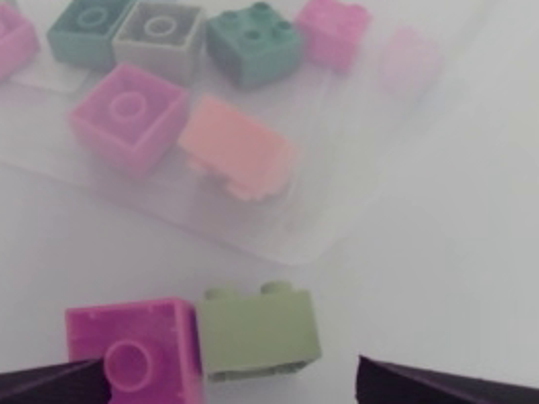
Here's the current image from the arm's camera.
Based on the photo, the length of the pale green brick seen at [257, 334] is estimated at 2.7 centimetres.
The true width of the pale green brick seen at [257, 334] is 1.8 centimetres.
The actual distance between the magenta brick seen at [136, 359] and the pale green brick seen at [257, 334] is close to 3.0 centimetres.
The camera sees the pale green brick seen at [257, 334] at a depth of 9.9 centimetres.
